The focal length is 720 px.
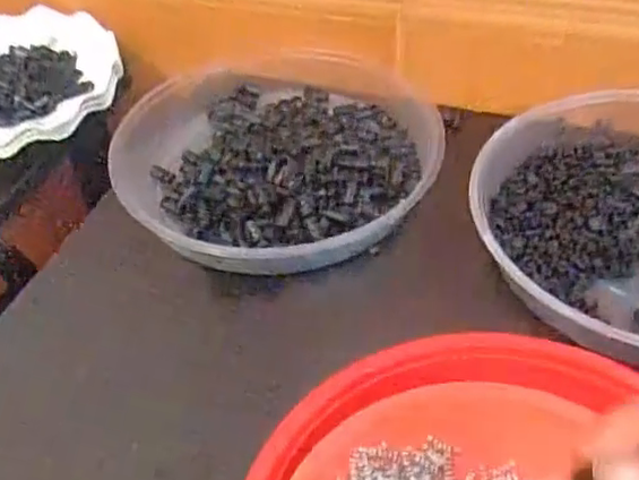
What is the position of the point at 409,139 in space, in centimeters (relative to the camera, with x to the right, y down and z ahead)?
(7.0, -7.7, 55.8)

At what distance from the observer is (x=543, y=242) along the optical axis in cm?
45.8

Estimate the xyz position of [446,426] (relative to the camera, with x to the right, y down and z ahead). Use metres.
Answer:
(0.064, 0.094, 0.365)

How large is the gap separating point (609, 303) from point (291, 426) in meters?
0.202

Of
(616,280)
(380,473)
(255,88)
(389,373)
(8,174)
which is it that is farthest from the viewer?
(255,88)

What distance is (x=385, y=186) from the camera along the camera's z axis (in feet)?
1.659

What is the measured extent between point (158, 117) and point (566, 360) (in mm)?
360

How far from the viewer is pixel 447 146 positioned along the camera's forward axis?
0.505m

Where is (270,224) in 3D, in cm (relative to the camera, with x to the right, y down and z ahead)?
(-3.2, -1.0, 46.7)

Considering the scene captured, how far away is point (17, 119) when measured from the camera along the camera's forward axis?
0.581 m

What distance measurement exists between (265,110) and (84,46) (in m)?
0.186

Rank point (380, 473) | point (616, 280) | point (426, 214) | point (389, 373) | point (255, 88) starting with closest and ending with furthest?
point (380, 473) → point (389, 373) → point (616, 280) → point (426, 214) → point (255, 88)

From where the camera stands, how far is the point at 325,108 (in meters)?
0.584

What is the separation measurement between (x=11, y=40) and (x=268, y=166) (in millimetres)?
326

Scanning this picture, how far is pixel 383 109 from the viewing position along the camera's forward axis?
1.898 ft

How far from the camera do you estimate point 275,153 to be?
1.682 feet

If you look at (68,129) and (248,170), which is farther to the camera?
(68,129)

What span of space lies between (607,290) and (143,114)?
355 mm

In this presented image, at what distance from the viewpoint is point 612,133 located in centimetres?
53.7

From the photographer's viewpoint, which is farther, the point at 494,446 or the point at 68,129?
the point at 68,129

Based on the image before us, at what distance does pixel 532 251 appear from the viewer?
17.80 inches

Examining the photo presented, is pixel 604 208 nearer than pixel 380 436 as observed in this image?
No

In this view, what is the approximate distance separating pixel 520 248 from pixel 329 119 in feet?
0.636
